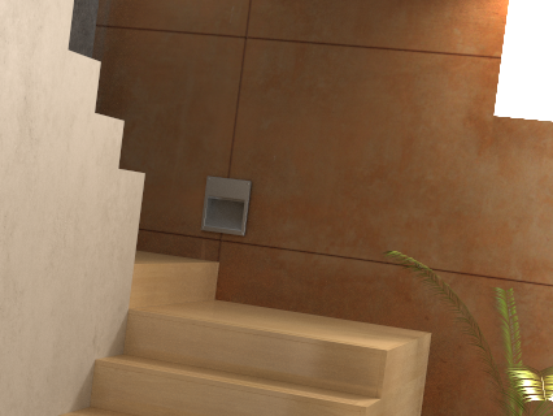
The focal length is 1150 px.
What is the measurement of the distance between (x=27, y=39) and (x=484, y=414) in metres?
2.70

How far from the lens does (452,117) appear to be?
521 centimetres

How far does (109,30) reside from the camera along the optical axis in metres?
5.71

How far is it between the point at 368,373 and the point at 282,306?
120 cm

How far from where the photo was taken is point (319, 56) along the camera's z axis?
5.40 meters

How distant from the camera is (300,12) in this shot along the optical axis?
17.8 ft

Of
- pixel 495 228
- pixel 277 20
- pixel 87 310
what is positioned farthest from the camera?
pixel 277 20

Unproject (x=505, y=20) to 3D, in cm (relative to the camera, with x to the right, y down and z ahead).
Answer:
(102, -83, 515)

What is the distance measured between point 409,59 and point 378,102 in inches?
9.4

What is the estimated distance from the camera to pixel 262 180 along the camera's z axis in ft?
17.9

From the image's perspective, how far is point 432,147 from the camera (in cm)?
522

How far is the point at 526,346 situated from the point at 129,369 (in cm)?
184

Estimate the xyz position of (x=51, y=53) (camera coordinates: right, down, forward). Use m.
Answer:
(-0.73, -0.50, 3.73)

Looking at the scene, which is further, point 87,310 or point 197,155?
point 197,155

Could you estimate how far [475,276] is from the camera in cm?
514

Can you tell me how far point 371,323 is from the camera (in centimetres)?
527

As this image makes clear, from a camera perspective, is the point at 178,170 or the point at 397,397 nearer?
the point at 397,397

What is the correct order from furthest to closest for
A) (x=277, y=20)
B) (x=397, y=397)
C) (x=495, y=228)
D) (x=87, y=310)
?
(x=277, y=20), (x=495, y=228), (x=397, y=397), (x=87, y=310)

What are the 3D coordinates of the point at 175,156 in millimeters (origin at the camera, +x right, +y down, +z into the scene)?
(-488, -248, 5586)

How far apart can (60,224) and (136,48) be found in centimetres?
194

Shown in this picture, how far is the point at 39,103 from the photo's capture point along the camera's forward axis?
12.1 ft

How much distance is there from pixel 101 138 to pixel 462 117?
1.81 meters
